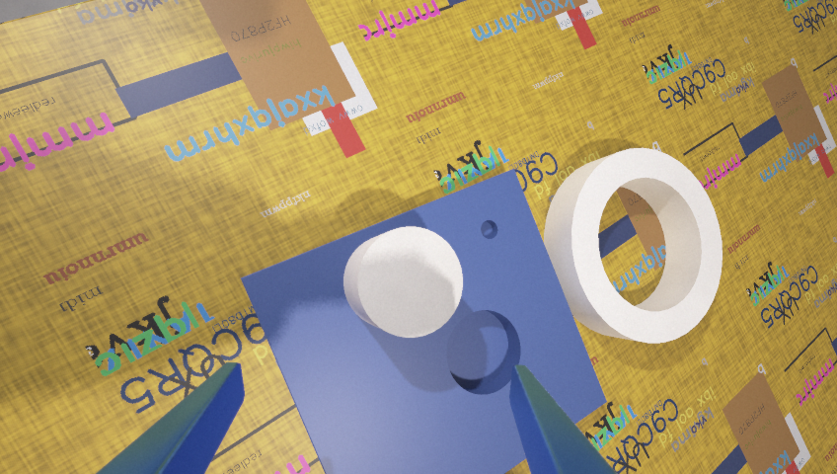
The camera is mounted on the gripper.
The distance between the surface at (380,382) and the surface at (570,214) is 13.0 cm.
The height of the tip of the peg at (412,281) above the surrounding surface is 3.4 cm.
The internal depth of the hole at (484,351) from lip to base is 1.2 cm.
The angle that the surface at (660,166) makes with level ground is 0 degrees.
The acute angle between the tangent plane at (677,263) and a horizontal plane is 90 degrees.
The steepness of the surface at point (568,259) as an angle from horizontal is 90 degrees.
